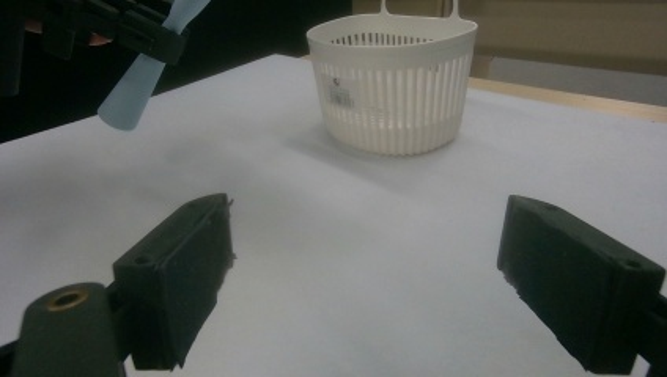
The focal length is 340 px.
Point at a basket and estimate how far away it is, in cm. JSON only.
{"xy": [394, 77], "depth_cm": 27.7}
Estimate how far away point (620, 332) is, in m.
0.064
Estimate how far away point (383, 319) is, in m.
0.188
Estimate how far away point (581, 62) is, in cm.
126.2
